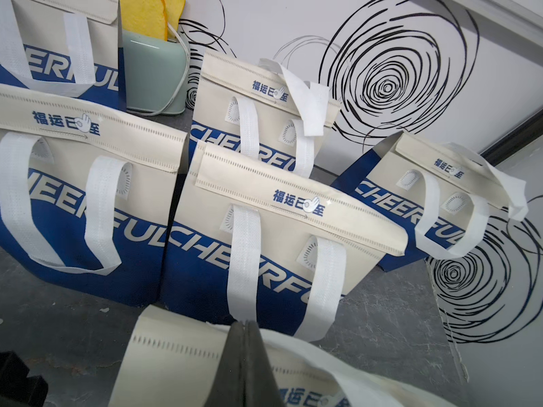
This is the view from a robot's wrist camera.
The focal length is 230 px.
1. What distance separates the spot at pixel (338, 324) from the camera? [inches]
I'd estimate 17 in.
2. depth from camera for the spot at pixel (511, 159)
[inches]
24 in.
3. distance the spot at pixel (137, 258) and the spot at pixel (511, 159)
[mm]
They're about 822 mm apart.
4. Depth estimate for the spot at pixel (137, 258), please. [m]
Close to 0.23 m.
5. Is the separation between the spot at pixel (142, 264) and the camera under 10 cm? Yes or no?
No.
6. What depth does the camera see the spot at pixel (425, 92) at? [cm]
Looks like 59 cm.
